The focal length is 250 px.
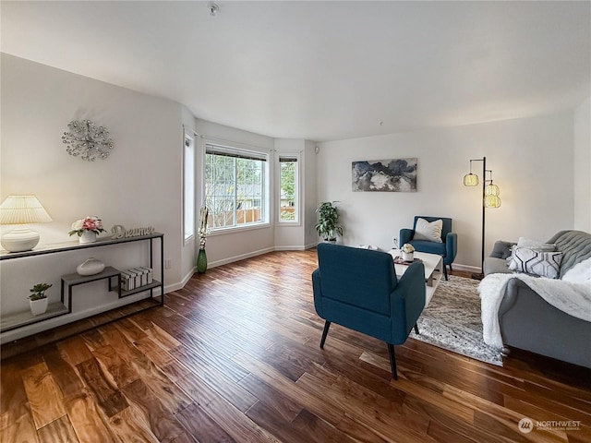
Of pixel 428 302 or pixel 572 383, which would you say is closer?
pixel 572 383

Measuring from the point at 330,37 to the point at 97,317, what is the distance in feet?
11.6

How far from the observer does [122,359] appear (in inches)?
79.6

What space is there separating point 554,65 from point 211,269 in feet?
16.4

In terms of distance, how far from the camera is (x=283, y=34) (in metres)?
1.90

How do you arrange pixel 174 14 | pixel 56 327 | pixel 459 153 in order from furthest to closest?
pixel 459 153
pixel 56 327
pixel 174 14

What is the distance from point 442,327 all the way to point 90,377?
3.03 metres

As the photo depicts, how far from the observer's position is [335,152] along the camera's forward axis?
5910 millimetres

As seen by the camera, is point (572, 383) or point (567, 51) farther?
point (567, 51)

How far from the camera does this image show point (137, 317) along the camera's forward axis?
2732mm

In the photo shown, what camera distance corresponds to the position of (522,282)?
1800 mm

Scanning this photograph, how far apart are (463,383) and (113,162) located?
152 inches

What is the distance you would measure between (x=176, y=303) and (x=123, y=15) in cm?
278

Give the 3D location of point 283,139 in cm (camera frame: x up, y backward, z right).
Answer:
(188, -574, -27)

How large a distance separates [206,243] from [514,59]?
454 centimetres

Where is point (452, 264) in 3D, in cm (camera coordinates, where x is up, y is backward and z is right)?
(-79, -459, 290)

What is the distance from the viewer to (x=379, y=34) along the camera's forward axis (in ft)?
6.20

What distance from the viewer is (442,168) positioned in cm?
460

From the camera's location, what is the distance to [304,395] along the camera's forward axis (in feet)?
5.44

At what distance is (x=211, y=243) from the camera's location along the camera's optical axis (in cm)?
450

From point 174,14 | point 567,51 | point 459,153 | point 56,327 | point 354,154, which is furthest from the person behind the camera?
point 354,154

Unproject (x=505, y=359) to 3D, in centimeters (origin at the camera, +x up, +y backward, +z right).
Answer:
(-111, -202, 170)

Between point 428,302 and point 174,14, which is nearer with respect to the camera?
point 174,14
